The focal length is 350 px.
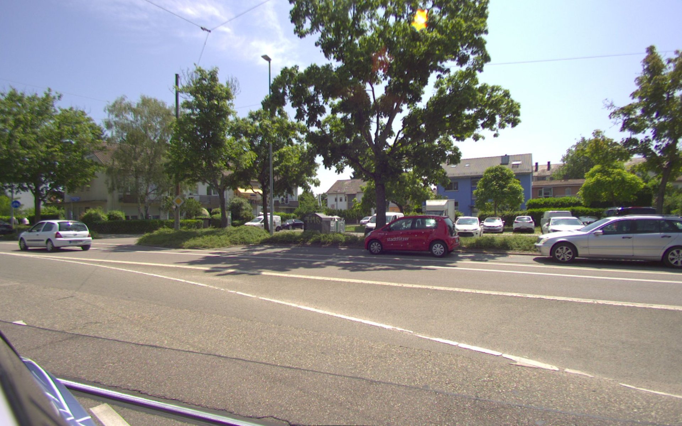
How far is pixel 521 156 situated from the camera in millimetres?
52104

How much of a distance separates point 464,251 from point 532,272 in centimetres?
502

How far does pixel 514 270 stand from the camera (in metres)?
10.0

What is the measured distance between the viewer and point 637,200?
36.0 meters

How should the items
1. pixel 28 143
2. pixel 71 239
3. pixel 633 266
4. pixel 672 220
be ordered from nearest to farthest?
pixel 672 220, pixel 633 266, pixel 71 239, pixel 28 143

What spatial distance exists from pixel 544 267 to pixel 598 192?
27.6m

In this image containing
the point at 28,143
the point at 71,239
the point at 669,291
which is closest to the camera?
the point at 669,291

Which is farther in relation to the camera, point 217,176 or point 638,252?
point 217,176

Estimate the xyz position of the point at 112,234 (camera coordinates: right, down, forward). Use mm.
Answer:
(-20578, 2047, 32731)

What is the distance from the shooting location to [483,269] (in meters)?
10.0

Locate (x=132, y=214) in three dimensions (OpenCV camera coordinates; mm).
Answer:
(-22598, 264, 39355)

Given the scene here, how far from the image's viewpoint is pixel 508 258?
12.4 m

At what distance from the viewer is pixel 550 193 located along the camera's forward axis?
65886mm

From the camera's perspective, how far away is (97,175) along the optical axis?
127ft

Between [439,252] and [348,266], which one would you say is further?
[439,252]

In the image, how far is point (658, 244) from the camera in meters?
9.81

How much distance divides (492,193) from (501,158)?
17.7 metres

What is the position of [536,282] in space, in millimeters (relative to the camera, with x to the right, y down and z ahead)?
(4358, 1497, 7685)

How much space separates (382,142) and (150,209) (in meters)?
34.3

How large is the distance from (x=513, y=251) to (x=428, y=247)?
11.9 feet

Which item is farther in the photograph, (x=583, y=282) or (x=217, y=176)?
(x=217, y=176)

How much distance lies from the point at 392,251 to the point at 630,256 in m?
7.01

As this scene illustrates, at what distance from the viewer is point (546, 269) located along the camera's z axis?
33.4 ft
